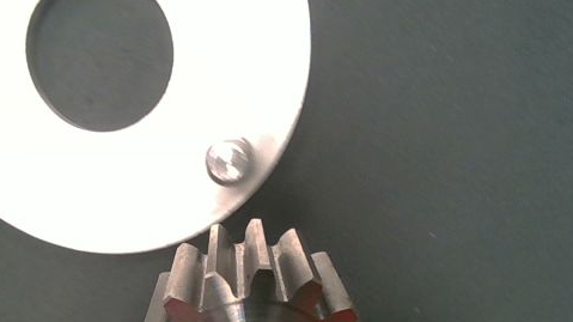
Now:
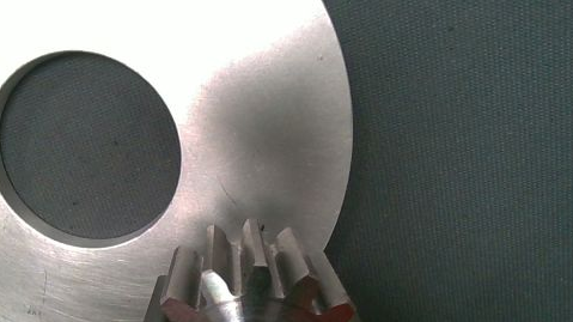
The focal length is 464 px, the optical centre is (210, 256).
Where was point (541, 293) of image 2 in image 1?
[470, 193]
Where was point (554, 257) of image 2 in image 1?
[478, 160]
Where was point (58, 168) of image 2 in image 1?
[79, 71]
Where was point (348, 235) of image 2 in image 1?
[310, 134]
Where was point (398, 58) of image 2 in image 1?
out of view
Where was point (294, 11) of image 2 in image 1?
out of view
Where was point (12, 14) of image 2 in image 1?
out of view
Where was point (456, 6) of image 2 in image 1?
out of view
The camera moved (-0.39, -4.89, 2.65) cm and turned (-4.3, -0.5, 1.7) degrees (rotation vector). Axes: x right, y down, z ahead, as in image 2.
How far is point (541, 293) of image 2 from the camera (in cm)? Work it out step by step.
Match in image 1: (470, 193)
Lens distortion: too large to triangulate
Depth by eye ≈ 13.5 cm
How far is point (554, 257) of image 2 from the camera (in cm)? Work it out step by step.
Match in image 1: (478, 160)
Lens distortion: too large to triangulate
Depth by eye ≈ 13.1 cm
